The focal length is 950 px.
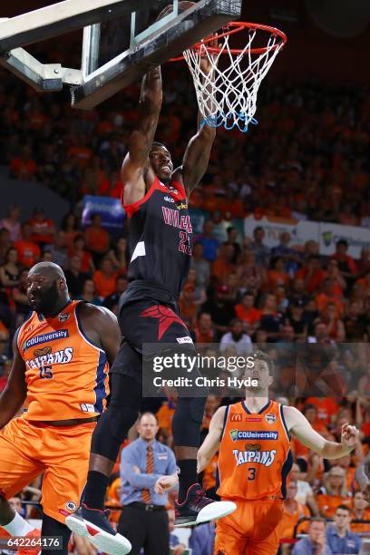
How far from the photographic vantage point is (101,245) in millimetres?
13961

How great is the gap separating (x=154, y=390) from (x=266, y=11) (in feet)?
50.7

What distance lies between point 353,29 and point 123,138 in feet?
17.9

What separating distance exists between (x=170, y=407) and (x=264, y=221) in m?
5.45

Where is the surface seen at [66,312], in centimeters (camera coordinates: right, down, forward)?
(-80, 24, 644)

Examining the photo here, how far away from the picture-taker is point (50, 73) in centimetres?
548

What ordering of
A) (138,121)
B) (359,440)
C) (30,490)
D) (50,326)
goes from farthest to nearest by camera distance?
(359,440) → (30,490) → (50,326) → (138,121)

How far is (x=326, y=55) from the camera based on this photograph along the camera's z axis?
68.5 ft

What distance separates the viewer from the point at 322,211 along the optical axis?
688 inches

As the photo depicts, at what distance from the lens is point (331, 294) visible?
50.9 feet

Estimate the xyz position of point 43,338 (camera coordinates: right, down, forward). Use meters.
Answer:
(-0.95, 0.41, 6.36)

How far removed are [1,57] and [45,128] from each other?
1057cm

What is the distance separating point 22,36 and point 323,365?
4688 mm

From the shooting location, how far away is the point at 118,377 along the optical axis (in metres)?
5.34

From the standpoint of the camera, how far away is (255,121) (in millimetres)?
6039

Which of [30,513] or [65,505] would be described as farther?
[30,513]

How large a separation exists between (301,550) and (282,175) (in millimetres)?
10496

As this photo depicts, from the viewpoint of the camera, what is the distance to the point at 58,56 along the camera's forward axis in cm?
1666

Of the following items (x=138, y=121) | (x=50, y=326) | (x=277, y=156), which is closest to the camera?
(x=138, y=121)

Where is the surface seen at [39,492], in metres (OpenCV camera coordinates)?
(-1.41, 2.08, 9.19)

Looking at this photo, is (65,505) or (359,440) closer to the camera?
(65,505)

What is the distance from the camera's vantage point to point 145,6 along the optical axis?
475cm

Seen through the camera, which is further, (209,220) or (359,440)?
(209,220)
